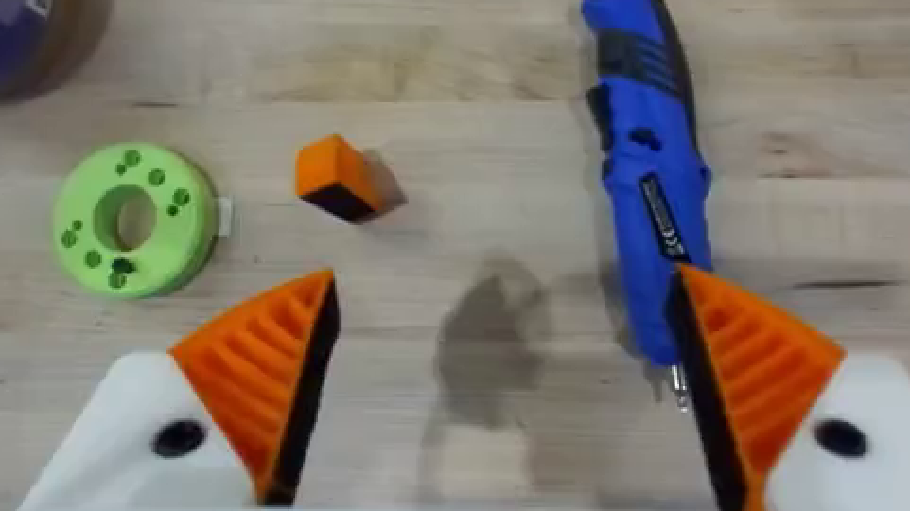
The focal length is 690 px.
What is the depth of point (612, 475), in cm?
37.5
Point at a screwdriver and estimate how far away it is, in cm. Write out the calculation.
Location: (646, 159)
Endpoints: (603, 181), (704, 163)
Apparent span = sqrt((704 - 603)^2 + (181 - 163)^2) = 103 px
Real span ≈ 5.2 cm
Distance from the camera = focal length * real span / apparent span = 690 * 5.2 / 103 = 34.8 cm
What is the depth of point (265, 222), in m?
0.402
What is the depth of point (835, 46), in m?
0.391
